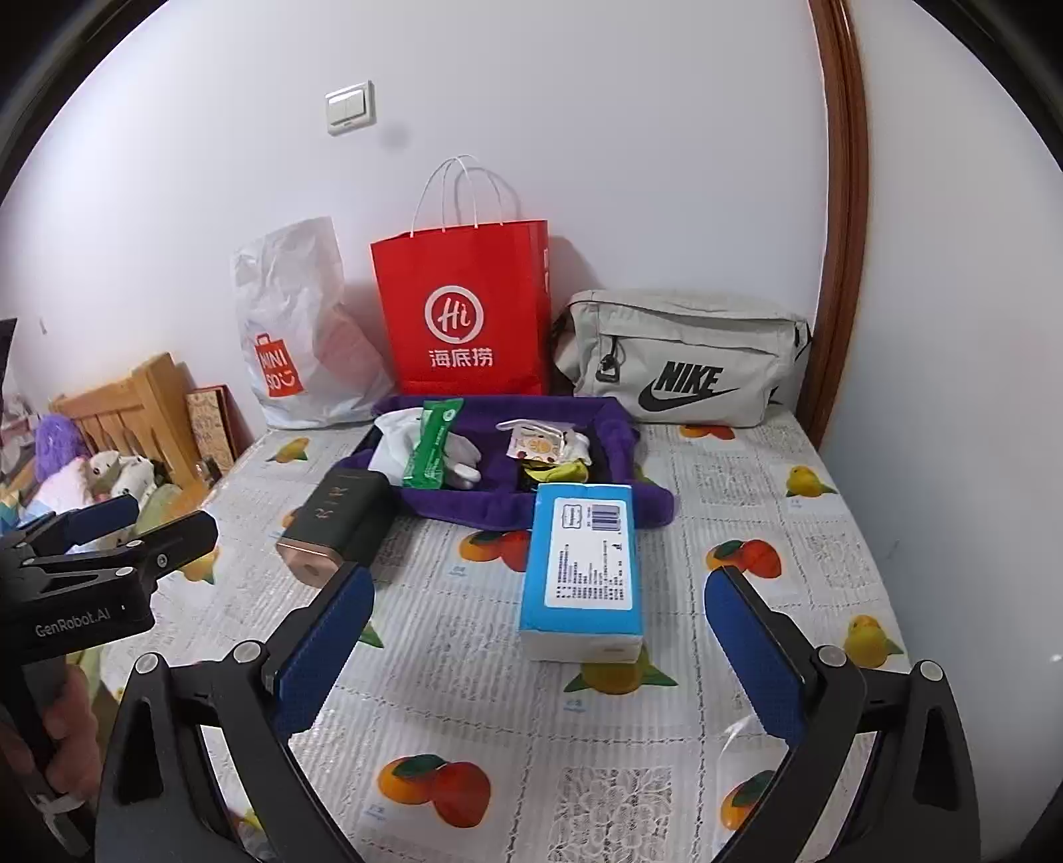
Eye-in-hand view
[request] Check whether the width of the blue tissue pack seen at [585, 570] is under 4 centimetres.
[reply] No.
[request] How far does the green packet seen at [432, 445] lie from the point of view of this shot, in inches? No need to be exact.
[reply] It's 18 inches away.
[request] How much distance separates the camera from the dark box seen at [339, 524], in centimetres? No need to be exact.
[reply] 35 centimetres from the camera.
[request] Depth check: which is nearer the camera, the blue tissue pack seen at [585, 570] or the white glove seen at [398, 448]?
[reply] Pretty sure it's the blue tissue pack.
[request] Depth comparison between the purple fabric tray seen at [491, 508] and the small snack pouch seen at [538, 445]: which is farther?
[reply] That would be the small snack pouch.
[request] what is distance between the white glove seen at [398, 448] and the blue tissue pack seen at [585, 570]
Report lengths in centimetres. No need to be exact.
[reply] About 27 centimetres, straight-line.
